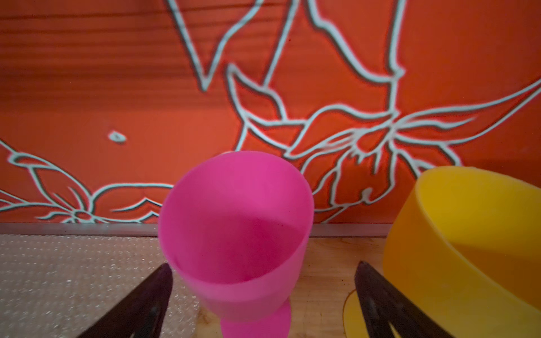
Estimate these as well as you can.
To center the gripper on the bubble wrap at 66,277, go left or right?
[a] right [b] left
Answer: b
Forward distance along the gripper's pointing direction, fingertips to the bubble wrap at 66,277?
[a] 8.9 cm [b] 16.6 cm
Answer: a
